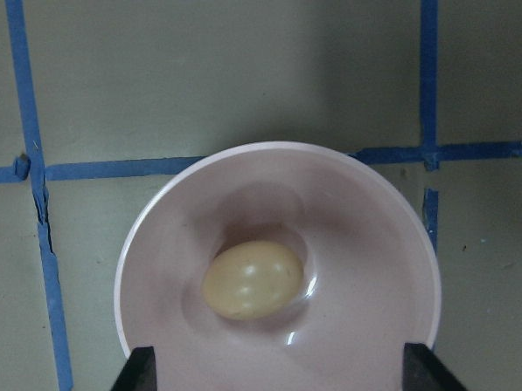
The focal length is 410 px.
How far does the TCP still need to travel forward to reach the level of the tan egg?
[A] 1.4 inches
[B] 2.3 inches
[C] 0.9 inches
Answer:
[B] 2.3 inches
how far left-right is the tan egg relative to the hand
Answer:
0.3 inches to the left
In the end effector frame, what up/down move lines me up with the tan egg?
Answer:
0.6 inches up
